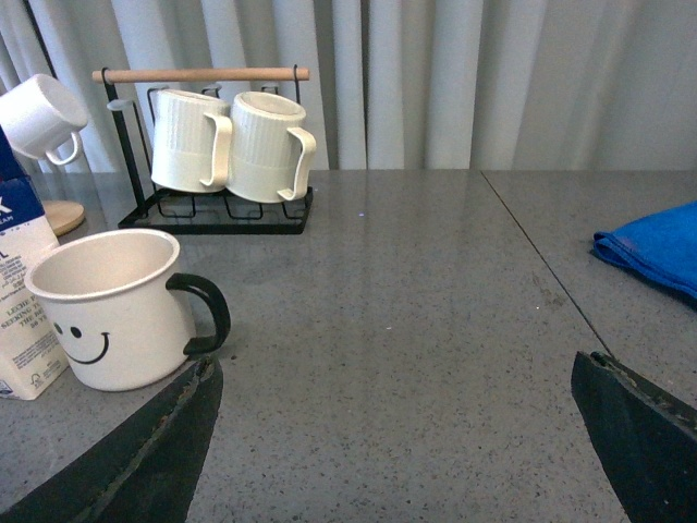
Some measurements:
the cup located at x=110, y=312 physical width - 0.087 m
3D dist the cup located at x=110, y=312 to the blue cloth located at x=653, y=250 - 0.479 m
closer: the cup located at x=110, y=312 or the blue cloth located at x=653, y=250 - the cup
